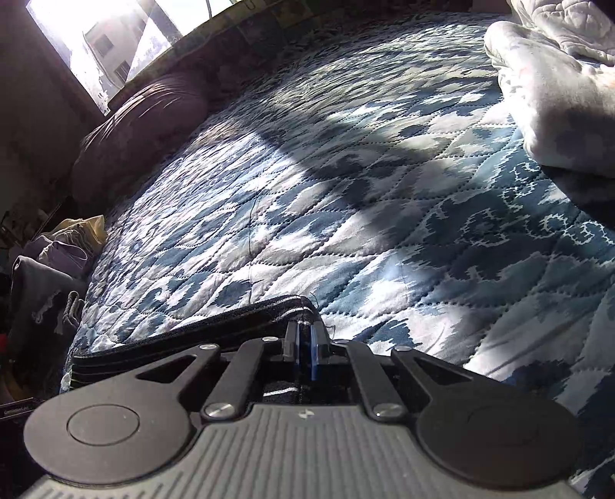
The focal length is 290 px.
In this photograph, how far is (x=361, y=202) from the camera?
8.49 inches

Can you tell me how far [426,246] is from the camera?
163 millimetres

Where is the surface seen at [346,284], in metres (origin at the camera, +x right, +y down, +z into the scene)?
(0.027, 0.016, 0.177)

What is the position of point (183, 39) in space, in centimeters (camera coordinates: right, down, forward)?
(-60.8, -111.4, 103.4)

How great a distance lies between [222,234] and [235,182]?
107 millimetres

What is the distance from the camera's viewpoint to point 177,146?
93.0 cm

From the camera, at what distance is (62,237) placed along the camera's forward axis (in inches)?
19.71

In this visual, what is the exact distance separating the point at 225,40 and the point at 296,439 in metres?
1.591

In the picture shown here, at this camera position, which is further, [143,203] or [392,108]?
[143,203]

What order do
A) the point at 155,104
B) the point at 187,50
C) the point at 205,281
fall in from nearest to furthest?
the point at 205,281, the point at 155,104, the point at 187,50

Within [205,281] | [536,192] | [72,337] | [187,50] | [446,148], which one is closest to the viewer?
[536,192]

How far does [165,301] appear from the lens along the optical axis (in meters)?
0.268

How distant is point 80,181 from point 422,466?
1.365 meters

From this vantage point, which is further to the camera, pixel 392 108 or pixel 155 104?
pixel 155 104

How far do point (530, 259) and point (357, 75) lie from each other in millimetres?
516

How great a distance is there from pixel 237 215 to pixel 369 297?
0.609 feet

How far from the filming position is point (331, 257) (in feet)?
0.641

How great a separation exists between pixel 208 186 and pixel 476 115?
0.378 meters

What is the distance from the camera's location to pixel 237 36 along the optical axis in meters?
1.087

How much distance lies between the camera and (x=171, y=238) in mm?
351

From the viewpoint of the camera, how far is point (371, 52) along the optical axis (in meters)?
0.594

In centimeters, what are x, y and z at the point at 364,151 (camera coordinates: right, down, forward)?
(5.9, -10.4, 26.0)

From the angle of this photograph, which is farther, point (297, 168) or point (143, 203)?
point (143, 203)
